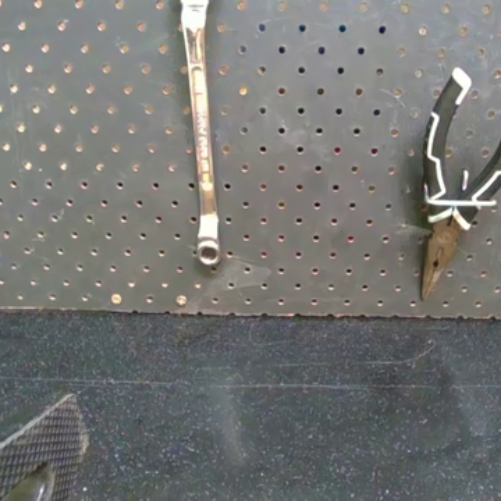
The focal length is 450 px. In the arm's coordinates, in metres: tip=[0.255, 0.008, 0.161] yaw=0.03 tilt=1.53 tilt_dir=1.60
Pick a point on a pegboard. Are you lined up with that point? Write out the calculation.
Pegboard: at (25, 189)
Spot straight below the gripper: below the picture
Offset right in the picture ≈ -0.206 m
Offset up in the picture ≈ 0.230 m
Picture right, in the arm's axes = (cos(yaw), sin(yaw)) = (cos(0.03), sin(0.03)) = (1.000, 0.030)
Picture up, in the arm's axes = (-sin(yaw), cos(yaw)) = (-0.030, 1.000)
Move = offset right × picture right + offset up × picture up = -0.206 × (1.000, 0.030) + 0.230 × (-0.030, 1.000) = (-0.213, 0.224) m
New position = tip + move = (0.255, 0.008) + (-0.213, 0.224) = (0.042, 0.232) m
Distance to move = √((-0.213)² + 0.224²) = 0.309 m
Lined up (within 0.02 m)? 0.309 ≥ 0.02, so no
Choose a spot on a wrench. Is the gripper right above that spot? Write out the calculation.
Wrench: at (192, 27)
Spot straight below the gripper: below the picture
Offset right in the picture ≈ -0.077 m
Offset up in the picture ≈ 0.240 m
Picture right, in the arm's axes = (cos(yaw), sin(yaw)) = (cos(0.03), sin(0.03)) = (1.000, 0.030)
Picture up, in the arm's axes = (-sin(yaw), cos(yaw)) = (-0.030, 1.000)
Move = offset right × picture right + offset up × picture up = -0.077 × (1.000, 0.030) + 0.240 × (-0.030, 1.000) = (-0.084, 0.238) m
New position = tip + move = (0.255, 0.008) + (-0.084, 0.238) = (0.171, 0.246) m
Distance to move = √((-0.084)² + 0.238²) = 0.252 m
Lined up (within 0.02 m)? 0.252 ≥ 0.02, so no
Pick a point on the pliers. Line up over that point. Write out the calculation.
Pliers: at (458, 195)
Spot straight below the gripper: below the picture
Offset right in the picture ≈ 0.107 m
Offset up in the picture ≈ 0.240 m
Picture right, in the arm's axes = (cos(yaw), sin(yaw)) = (cos(0.03), sin(0.03)) = (1.000, 0.030)
Picture up, in the arm's axes = (-sin(yaw), cos(yaw)) = (-0.030, 1.000)
Move = offset right × picture right + offset up × picture up = 0.107 × (1.000, 0.030) + 0.240 × (-0.030, 1.000) = (0.100, 0.243) m
New position = tip + move = (0.255, 0.008) + (0.100, 0.243) = (0.355, 0.251) m
Distance to move = √(0.100² + 0.243²) = 0.263 m
Lined up already (within 0.02 m)? 0.263 ≥ 0.02, so no
